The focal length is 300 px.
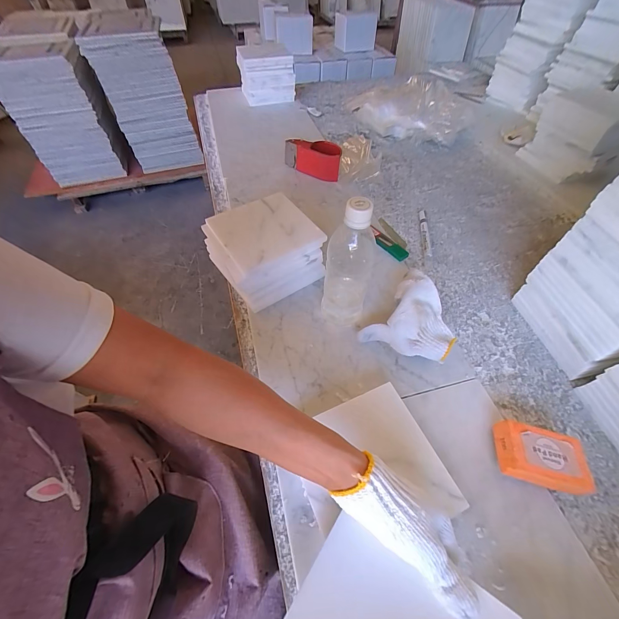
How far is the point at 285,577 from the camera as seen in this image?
31.4 centimetres

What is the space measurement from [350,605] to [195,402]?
0.220 meters

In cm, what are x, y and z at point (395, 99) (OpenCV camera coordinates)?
(26.4, -64.4, 91.4)

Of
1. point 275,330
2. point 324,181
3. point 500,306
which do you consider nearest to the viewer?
point 275,330

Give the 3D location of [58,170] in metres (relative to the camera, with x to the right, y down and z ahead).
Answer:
(-1.434, -0.797, 1.707)

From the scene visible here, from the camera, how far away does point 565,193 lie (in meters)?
0.699

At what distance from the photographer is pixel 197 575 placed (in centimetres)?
33.7

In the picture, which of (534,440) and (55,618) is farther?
(534,440)

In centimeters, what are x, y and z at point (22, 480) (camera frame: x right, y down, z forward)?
(-16.5, 9.8, 17.2)

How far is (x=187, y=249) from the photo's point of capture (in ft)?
5.751

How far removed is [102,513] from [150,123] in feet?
6.658

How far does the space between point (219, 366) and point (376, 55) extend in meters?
2.312

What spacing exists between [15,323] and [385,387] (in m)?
0.357

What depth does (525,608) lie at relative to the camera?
29.1cm

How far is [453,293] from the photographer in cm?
53.9

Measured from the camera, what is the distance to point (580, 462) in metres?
0.346

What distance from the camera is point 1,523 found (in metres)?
0.162

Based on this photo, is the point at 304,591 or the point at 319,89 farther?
the point at 319,89

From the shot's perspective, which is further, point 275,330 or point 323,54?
point 323,54

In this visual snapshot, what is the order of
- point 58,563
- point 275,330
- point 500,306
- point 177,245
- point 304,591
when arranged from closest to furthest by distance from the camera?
point 58,563
point 304,591
point 275,330
point 500,306
point 177,245

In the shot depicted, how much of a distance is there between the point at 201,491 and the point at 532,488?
409 mm

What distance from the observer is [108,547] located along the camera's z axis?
270mm

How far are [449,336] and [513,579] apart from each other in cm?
27.1
